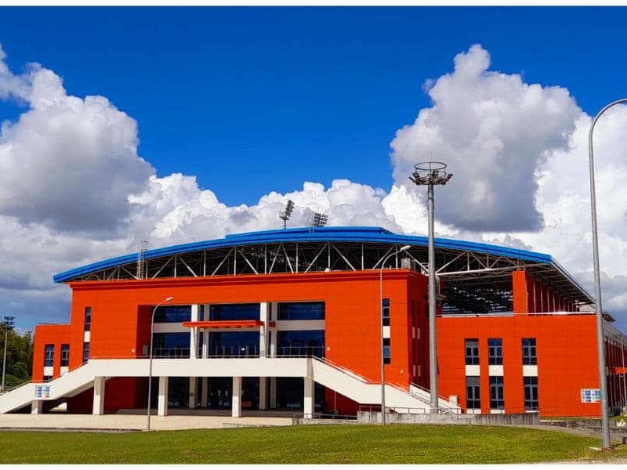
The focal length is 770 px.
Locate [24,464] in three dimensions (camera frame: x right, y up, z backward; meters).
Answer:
(-9.51, -7.56, -25.57)

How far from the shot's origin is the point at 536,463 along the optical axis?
22758mm

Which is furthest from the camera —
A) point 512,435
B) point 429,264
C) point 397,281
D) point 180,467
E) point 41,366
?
point 41,366

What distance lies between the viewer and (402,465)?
22.6 metres

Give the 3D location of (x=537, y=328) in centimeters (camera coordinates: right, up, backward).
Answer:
(1591, -667, -5404)

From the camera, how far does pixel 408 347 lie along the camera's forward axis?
54503mm

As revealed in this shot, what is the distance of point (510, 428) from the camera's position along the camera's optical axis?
35576mm

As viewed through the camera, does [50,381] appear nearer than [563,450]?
No

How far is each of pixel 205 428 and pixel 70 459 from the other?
19.0 meters

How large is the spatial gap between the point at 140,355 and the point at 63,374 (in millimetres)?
6060

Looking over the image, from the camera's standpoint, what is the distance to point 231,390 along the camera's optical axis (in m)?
63.3

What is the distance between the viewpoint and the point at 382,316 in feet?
178

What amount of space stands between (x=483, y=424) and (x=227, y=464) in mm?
18522

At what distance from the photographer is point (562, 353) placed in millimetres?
53083

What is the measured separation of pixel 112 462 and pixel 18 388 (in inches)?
1594

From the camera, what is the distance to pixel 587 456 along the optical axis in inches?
951

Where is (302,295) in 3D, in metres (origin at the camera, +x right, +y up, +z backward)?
(-0.79, -4.59, -57.86)

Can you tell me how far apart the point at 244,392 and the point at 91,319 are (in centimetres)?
1419

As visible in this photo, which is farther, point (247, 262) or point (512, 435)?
point (247, 262)

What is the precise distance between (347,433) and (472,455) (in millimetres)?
10261

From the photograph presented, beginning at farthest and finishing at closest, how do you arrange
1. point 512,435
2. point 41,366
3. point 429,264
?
point 41,366
point 429,264
point 512,435

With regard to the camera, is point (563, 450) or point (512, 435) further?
point (512, 435)

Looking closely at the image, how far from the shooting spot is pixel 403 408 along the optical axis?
161 ft
